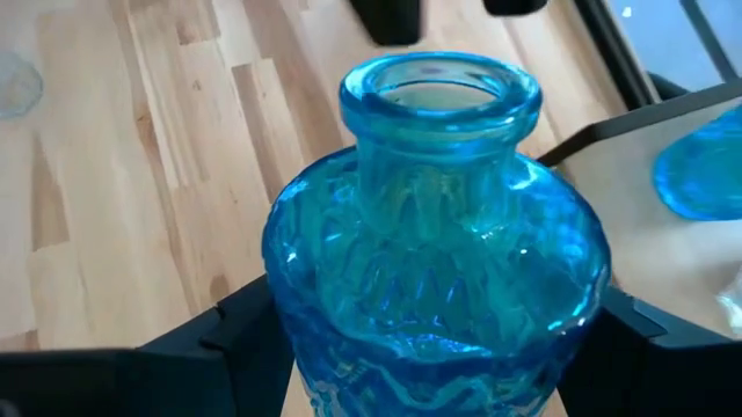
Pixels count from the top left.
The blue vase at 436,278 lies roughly 5 centimetres from the fingertips.
